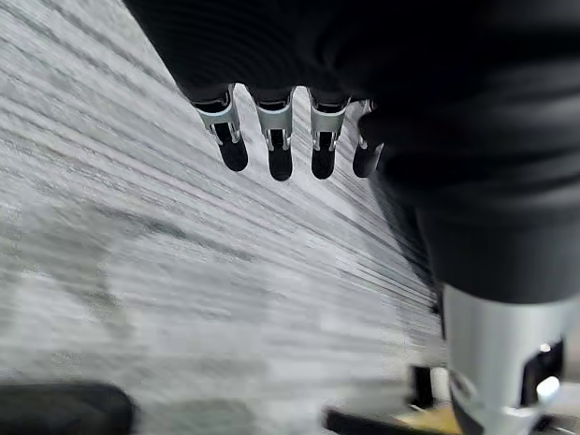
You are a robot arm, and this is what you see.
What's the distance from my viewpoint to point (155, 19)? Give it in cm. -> Point (155, 19) sits about 7.1 cm away.
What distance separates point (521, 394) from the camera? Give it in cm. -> It's roughly 6.7 cm from the lens.
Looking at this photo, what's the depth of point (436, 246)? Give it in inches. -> About 2.7 in.
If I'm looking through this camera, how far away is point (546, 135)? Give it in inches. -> Close to 1.8 in.
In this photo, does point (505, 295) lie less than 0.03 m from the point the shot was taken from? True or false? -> False.
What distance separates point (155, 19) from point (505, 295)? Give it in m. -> Around 0.099 m.
